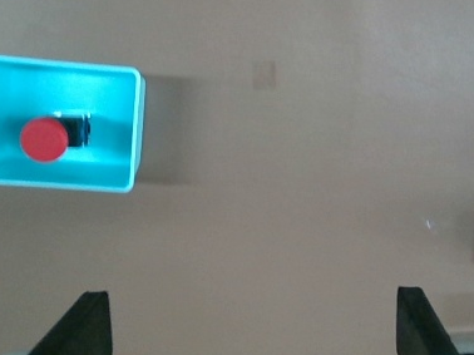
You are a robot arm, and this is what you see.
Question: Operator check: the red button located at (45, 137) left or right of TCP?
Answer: left

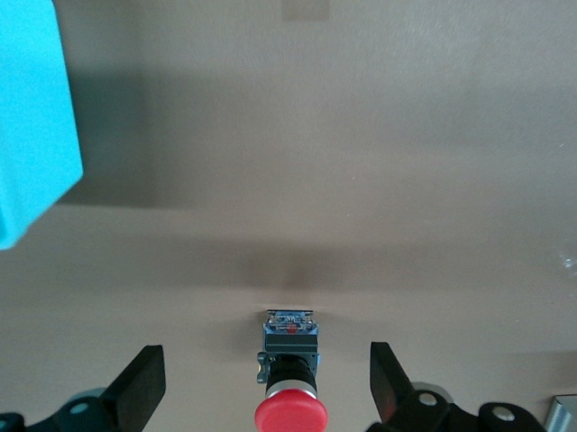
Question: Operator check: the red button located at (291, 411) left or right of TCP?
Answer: right

